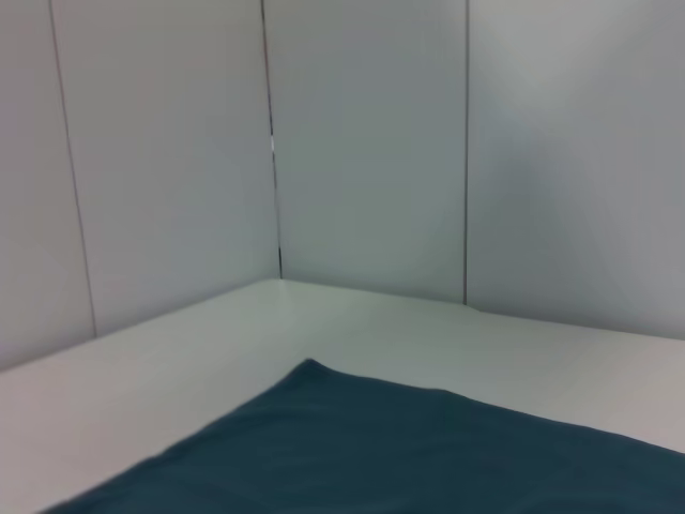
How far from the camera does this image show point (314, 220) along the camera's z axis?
1.168 m

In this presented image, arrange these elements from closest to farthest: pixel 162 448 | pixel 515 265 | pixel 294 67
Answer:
pixel 162 448 < pixel 515 265 < pixel 294 67

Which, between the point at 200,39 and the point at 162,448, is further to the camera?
the point at 200,39

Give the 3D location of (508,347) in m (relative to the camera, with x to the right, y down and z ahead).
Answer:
(0.206, 0.113, 0.835)

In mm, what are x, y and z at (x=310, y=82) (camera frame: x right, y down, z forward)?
(-64, -300, 1103)

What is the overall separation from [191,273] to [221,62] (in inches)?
13.67

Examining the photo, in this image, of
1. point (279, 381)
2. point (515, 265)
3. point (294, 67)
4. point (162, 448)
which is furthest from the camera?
point (294, 67)

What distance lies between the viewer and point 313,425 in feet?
2.088

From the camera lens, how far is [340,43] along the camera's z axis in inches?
41.45

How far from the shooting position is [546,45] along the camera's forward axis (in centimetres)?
86.1

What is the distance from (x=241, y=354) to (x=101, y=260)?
0.265 meters

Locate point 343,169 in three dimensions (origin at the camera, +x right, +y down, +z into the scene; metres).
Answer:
(-0.010, -0.153, 1.104)

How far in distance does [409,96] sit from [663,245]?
1.373 ft

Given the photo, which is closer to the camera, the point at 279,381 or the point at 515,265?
the point at 279,381

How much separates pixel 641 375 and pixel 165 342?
0.609 metres

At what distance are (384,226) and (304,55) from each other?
32.0 centimetres

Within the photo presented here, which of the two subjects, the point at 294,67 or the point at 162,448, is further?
the point at 294,67

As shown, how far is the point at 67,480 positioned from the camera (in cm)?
56.6

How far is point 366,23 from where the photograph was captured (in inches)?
40.06

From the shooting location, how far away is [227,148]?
1.096 meters

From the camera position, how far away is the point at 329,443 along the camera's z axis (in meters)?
0.602

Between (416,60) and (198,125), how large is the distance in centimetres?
35.8

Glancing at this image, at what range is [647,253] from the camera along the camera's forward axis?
2.783 ft
